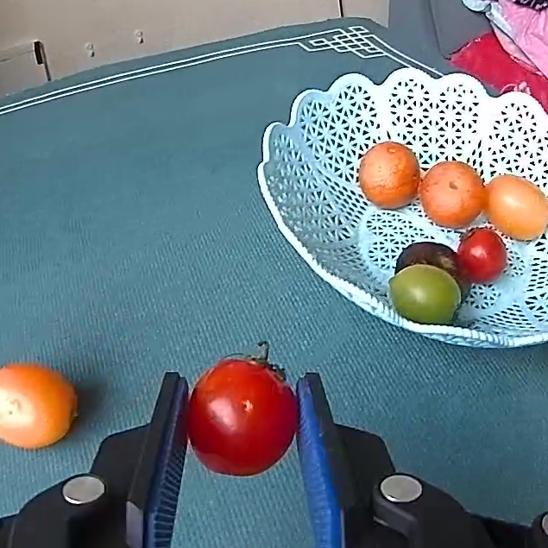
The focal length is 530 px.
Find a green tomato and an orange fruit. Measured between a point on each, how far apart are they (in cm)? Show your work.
Green tomato: pixel (423, 293), depth: about 21.4 cm
Orange fruit: pixel (29, 402), depth: about 20.1 cm
Difference in the image plane: about 16.9 cm
Depth difference = 21.4 - 20.1 = 1.3 cm
Straight-line distance = sqrt(difference in the image plane^2 + depth difference^2) = sqrt(16.9^2 + 1.3^2) = 16.9 cm
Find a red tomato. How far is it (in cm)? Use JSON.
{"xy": [241, 414], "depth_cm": 10.9}
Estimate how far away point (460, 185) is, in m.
0.273
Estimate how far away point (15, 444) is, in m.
0.203
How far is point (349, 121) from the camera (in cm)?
32.3
